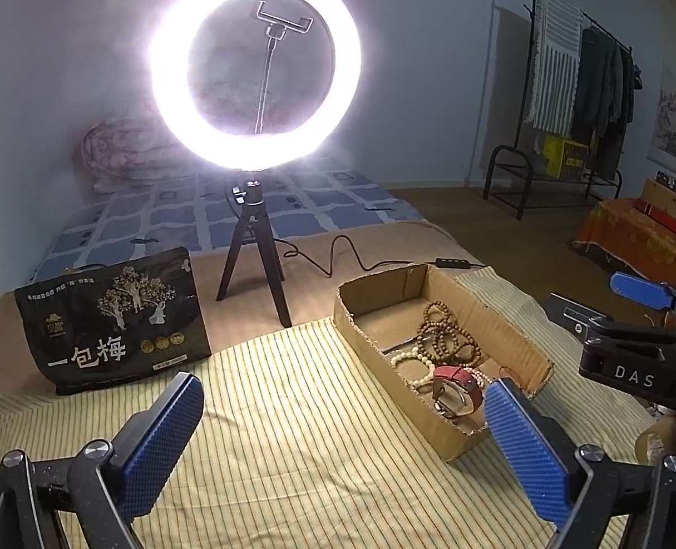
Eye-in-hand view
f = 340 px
Seen from the camera, the spot at (633, 238) lies at a depth of 46 inches.
Between the spot at (325, 192) and the spot at (173, 509), the object deeper in the scene is the spot at (325, 192).
Seen from the camera, the spot at (464, 364) lies at a depth of 16 inches.
The nearer to the camera, of the spot at (91, 263) and the spot at (509, 221), is the spot at (91, 263).
The scene depth at the spot at (267, 307) is 20 inches.
The vector from the spot at (267, 307) to the spot at (464, 364) has a length of 12 inches.
